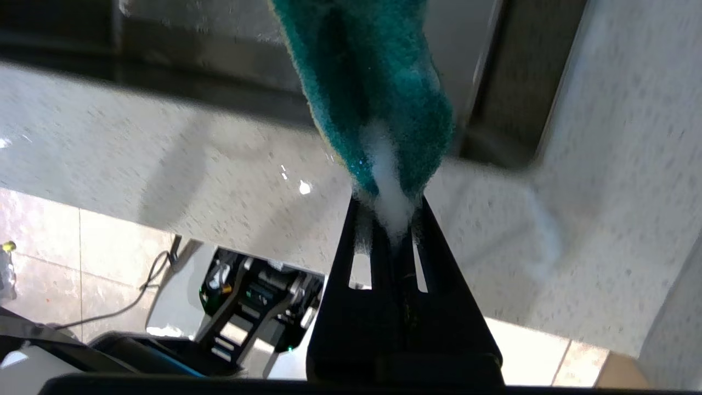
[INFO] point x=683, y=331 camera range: 8.2 inches
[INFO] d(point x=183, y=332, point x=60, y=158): 35.5 inches
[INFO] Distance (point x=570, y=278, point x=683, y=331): 2.6 inches
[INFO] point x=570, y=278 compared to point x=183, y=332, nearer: point x=570, y=278
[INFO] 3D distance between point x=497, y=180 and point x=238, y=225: 7.1 inches
